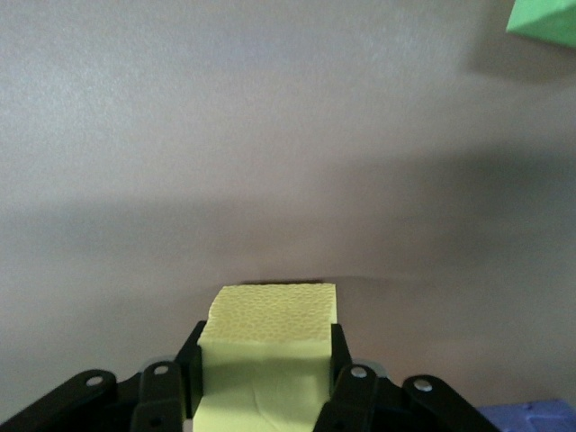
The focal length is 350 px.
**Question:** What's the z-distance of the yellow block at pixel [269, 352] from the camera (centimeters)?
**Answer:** About 12.9 centimeters from the camera.

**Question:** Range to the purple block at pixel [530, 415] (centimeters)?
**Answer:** Estimated at 20.4 centimeters.

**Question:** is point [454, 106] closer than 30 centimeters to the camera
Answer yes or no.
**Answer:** Yes

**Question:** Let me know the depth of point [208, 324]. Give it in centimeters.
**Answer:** Around 14.4 centimeters.

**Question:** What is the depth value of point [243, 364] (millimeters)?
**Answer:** Close to 130 millimeters.

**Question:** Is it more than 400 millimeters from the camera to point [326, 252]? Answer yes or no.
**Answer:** No

